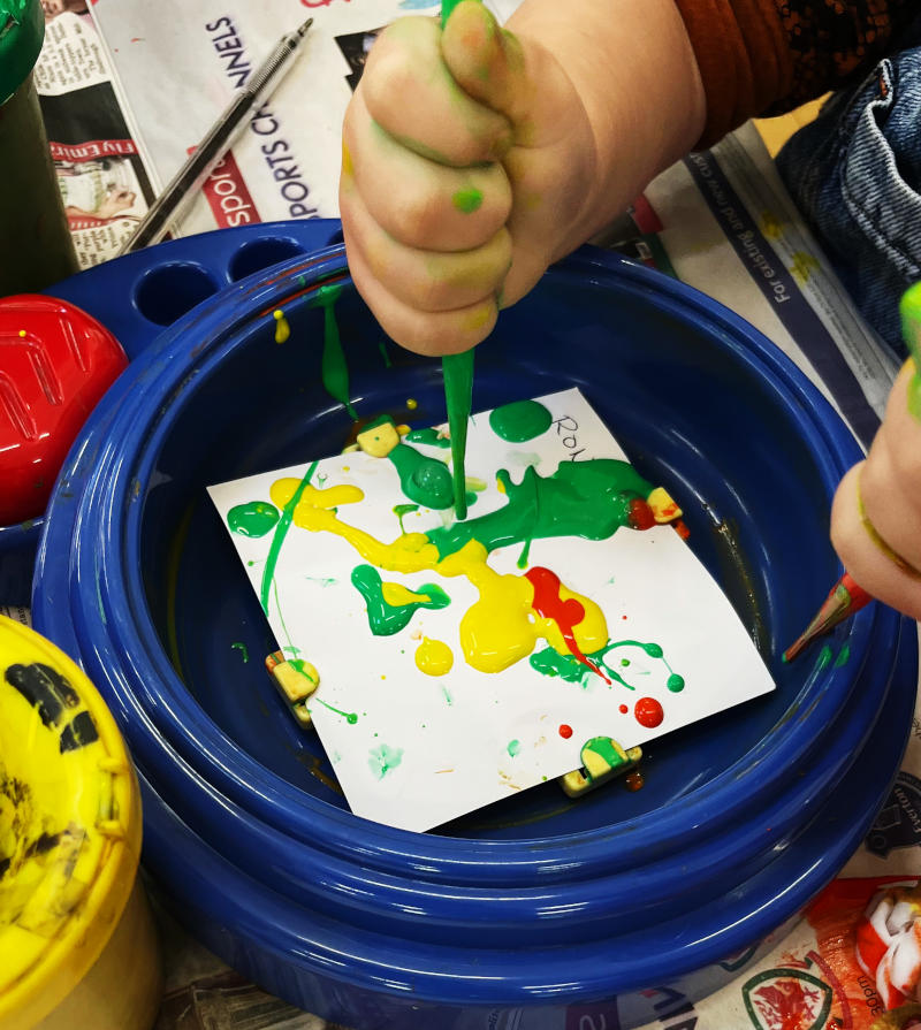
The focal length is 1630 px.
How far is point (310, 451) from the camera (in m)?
0.534
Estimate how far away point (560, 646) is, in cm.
48.9
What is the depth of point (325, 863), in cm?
41.2
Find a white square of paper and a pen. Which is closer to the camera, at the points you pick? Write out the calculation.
White square of paper: at (471, 707), depth ~ 47.6 cm
Pen: at (215, 143), depth ~ 61.4 cm
Compare the depths: 47.6 < 61.4
Closer: white square of paper
